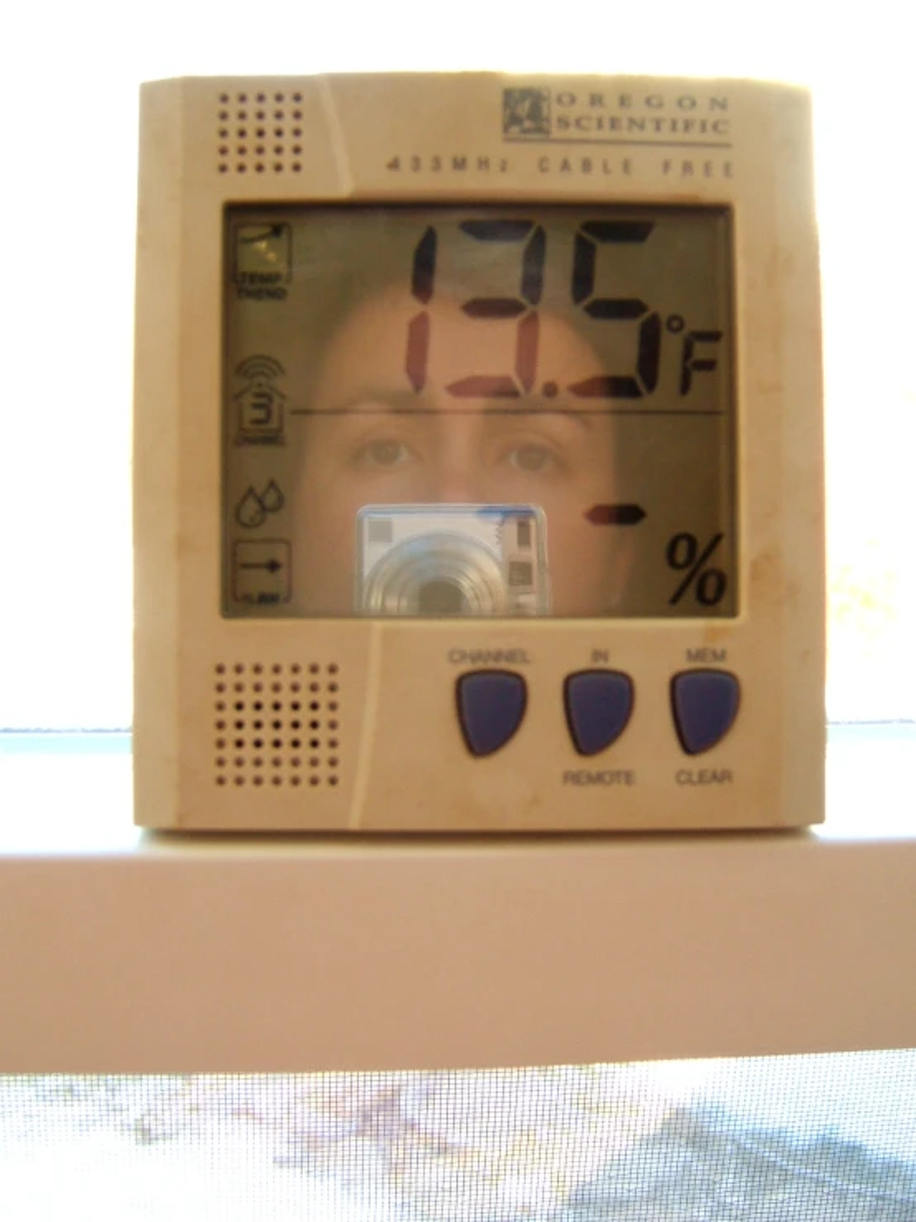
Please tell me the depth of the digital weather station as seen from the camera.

24.2 centimetres

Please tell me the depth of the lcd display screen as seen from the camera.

24.2 centimetres

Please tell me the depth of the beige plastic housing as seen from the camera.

23.0 centimetres

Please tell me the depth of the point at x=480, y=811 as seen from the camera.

23.0 centimetres

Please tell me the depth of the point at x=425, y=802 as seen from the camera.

22.9 centimetres

